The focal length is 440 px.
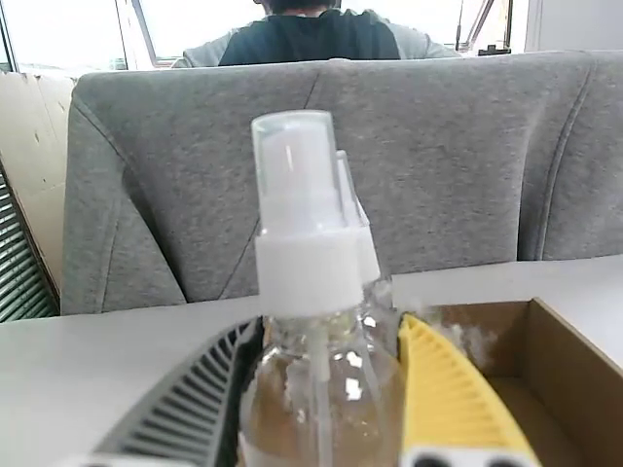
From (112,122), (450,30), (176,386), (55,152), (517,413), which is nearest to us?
(176,386)

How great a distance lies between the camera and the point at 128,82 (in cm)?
33.9

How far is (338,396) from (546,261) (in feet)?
1.325

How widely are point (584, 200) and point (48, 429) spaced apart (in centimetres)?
46.4

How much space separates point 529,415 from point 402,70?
0.260m

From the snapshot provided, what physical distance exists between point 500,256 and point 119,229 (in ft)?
1.136

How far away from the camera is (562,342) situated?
0.744ft

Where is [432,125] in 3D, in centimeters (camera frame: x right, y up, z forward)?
(10.2, 9.1, 36.8)

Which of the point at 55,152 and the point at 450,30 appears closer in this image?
the point at 55,152

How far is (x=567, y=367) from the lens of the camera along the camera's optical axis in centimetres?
22.4

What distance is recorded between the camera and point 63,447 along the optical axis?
0.253 m

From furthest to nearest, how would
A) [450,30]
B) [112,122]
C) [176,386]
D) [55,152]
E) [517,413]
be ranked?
1. [450,30]
2. [55,152]
3. [112,122]
4. [517,413]
5. [176,386]

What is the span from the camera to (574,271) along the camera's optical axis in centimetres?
40.9

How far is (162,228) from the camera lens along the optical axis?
394 mm

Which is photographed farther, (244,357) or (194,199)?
(194,199)

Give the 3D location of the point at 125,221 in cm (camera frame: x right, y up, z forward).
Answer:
(-15.8, 1.1, 37.5)

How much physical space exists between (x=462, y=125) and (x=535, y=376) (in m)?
0.210

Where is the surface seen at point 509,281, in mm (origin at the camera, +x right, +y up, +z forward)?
(178, -42, 395)

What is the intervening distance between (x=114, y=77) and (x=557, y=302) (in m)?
0.393

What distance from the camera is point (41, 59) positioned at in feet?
4.274

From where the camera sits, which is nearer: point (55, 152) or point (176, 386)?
point (176, 386)

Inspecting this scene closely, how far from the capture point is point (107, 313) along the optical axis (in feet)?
1.366

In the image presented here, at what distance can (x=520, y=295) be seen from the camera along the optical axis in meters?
0.372
